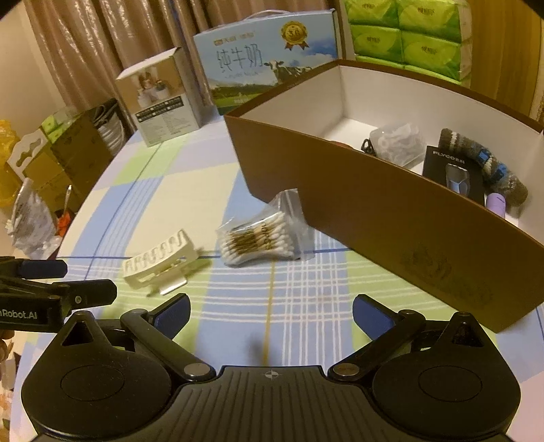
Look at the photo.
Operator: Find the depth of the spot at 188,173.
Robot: 40.6 centimetres
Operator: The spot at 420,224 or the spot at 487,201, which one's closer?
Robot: the spot at 420,224
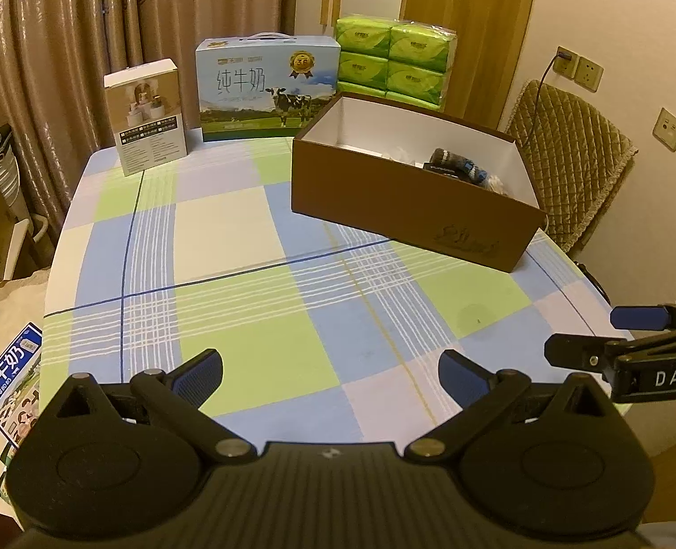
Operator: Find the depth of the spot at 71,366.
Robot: 27.8 centimetres
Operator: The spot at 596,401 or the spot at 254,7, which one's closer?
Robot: the spot at 596,401
